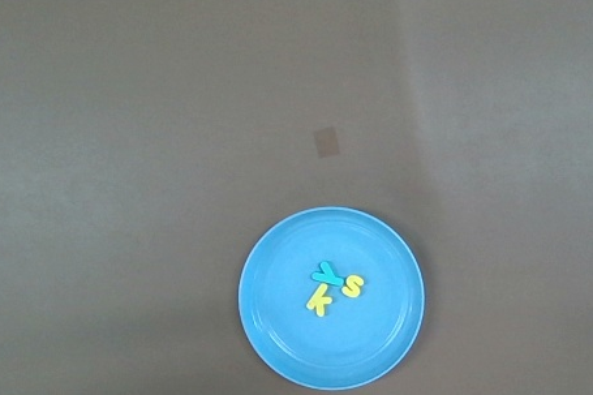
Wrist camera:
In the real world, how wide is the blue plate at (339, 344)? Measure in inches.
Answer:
That'd be about 7.8 inches.
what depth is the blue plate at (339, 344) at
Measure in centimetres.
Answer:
About 56.0 centimetres from the camera.
